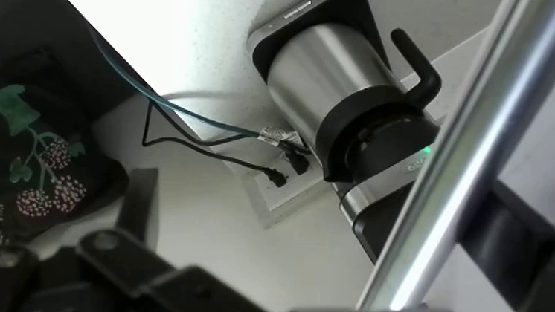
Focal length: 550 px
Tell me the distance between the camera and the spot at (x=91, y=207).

The distance from the camera to the spot at (x=91, y=207) is 105.2 cm.

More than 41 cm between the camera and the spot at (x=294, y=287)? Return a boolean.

True

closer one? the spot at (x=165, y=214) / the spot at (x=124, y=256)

Looking at the spot at (x=165, y=214) and the spot at (x=124, y=256), the camera sits closer to the spot at (x=124, y=256).

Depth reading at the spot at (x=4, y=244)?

The spot at (x=4, y=244) lies at roughly 104.1 cm from the camera.

